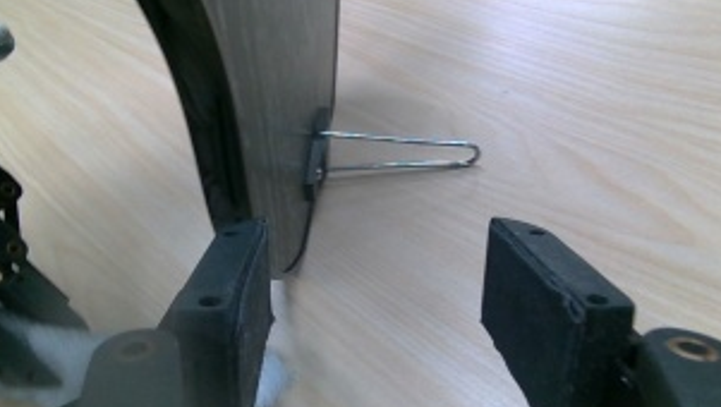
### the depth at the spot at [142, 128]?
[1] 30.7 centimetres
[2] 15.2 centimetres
[1] 30.7 centimetres

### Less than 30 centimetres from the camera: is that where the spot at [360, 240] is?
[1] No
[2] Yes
[2] Yes

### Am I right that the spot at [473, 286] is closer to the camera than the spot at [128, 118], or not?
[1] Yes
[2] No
[1] Yes

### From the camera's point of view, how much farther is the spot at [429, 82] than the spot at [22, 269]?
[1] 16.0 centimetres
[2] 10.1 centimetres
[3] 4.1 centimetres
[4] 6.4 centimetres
[2] 10.1 centimetres

